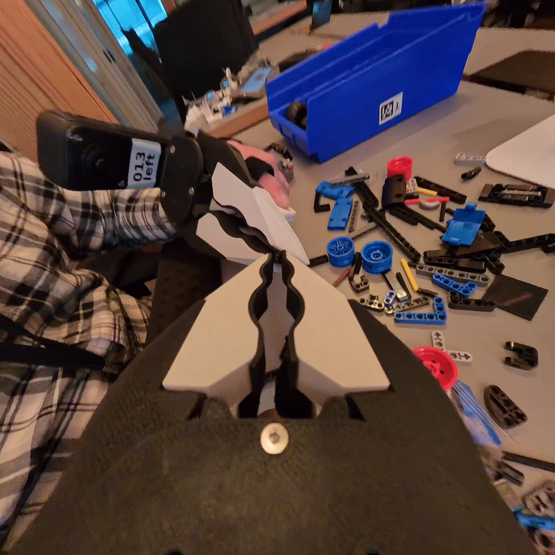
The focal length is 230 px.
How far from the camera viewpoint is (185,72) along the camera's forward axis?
94.4cm

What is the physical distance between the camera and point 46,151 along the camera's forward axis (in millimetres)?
141

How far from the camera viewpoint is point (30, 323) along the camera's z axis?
8.80 inches

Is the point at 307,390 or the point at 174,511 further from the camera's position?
the point at 307,390

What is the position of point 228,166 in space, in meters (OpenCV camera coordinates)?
(-0.036, -0.081, 0.171)

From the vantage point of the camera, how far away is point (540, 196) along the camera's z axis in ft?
0.747

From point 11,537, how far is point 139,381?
10.01 inches

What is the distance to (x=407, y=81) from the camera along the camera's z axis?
35.8cm

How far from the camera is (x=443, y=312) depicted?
0.197 meters

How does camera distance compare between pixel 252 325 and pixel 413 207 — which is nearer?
pixel 252 325

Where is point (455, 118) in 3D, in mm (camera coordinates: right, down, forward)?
(276, -247, 361)

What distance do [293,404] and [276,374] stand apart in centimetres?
2.9

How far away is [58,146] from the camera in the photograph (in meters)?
0.137

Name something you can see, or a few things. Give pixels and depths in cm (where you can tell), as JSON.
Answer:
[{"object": "red wheel hub", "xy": [437, 368]}, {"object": "blue plastic bin", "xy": [375, 78], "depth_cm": 33.6}, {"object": "blue L-shaped beam", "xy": [423, 317], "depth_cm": 19.8}]

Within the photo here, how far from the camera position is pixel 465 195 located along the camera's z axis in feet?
0.849

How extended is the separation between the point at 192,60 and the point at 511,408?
4.216ft

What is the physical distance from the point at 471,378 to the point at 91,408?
0.322m

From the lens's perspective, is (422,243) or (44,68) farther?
(44,68)
